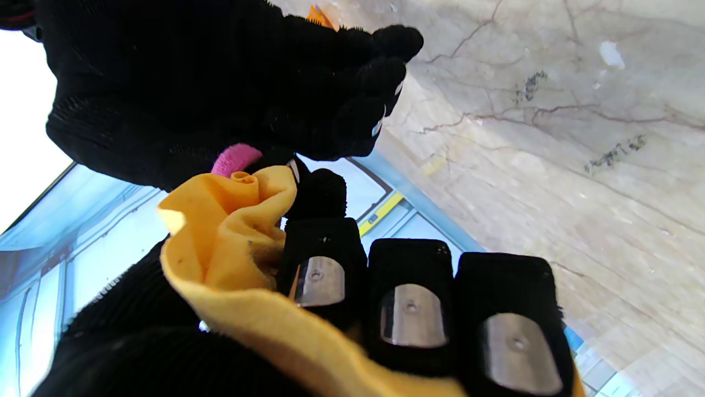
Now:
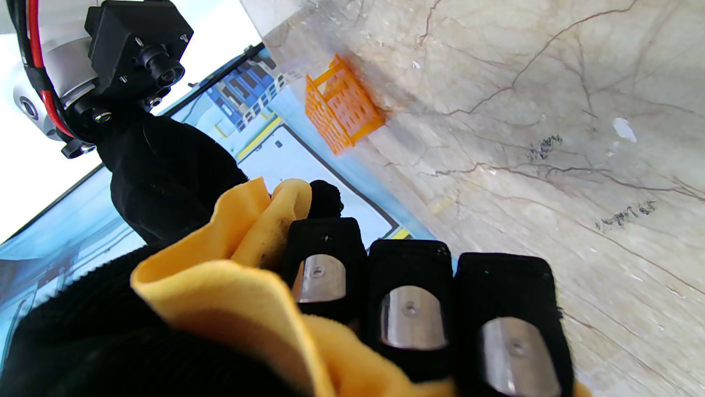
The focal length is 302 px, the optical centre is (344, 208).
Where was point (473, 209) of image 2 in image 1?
[463, 165]
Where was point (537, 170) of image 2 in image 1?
[523, 114]
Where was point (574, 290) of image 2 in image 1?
[565, 240]
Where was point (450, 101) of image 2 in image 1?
[431, 46]
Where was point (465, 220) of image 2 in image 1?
[457, 179]
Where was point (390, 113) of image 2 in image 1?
hidden
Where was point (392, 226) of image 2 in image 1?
[386, 190]
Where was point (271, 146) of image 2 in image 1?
hidden
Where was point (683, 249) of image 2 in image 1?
[674, 185]
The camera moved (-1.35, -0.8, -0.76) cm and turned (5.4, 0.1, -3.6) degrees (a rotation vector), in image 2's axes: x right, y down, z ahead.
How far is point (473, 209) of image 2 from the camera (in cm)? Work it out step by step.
Same point in image 1: (463, 165)
Lens distortion: small
Corrected for the turn = (463, 165) rotated by (-5.4, -0.1, 3.6) degrees = (463, 201)
Parallax in x = 463 − 473 = -10 px
Pixels from centre = 463 − 344 = 119 px
Depth = (focal length × move right − pixels from centre × move ahead) ÷ parallax = (302 × (-1.35) − 119 × (-0.76)) ÷ (-10) = (-407.7 − (-90.44)) ÷ (-10) = -317.26 ÷ (-10) = 31.7 cm
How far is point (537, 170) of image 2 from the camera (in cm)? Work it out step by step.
Same point in image 1: (523, 114)
Lens distortion: small
Corrected for the turn = (523, 114) rotated by (-5.4, -0.1, 3.6) degrees = (523, 155)
Parallax in y = 155 − 170 = -15 px
Pixels from centre = 155 − 208 = -53 px
Depth = (focal length × move down − pixels from centre × move ahead) ÷ parallax = (302 × (-0.8) − (-53) × (-0.76)) ÷ (-15) = (-241.6 − 40.28) ÷ (-15) = -281.88 ÷ (-15) = 18.8 cm
